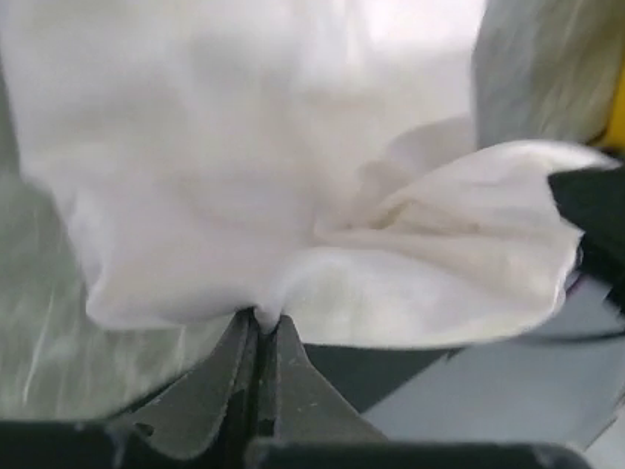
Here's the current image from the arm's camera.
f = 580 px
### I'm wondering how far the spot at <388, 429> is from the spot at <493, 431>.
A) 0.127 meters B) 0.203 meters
B)

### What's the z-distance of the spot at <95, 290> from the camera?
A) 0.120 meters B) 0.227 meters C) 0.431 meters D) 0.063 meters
B)

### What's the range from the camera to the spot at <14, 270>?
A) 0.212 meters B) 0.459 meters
A)

